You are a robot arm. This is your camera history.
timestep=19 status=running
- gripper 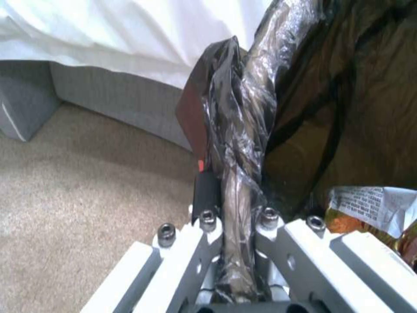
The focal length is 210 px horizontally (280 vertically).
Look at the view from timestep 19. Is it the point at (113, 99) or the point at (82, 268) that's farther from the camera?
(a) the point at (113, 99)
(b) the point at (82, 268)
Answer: (a)
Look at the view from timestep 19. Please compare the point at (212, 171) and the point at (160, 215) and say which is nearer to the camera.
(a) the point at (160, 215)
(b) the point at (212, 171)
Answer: (b)
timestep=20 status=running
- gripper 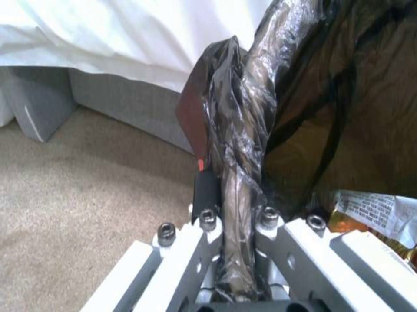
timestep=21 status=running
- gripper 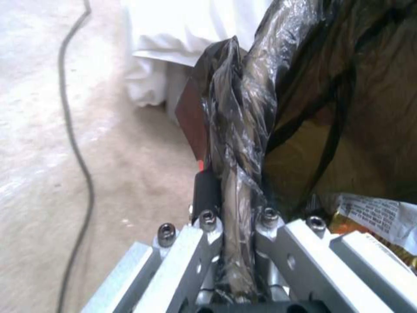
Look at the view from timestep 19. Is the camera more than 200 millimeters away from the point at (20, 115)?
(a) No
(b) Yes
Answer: (b)
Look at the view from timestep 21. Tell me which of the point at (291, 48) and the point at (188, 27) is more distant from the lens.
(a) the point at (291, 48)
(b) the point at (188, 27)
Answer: (b)
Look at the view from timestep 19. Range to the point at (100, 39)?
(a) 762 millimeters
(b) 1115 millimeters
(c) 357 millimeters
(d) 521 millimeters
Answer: (c)
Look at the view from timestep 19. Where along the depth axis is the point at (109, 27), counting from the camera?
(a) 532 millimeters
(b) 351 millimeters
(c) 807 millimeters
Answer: (b)
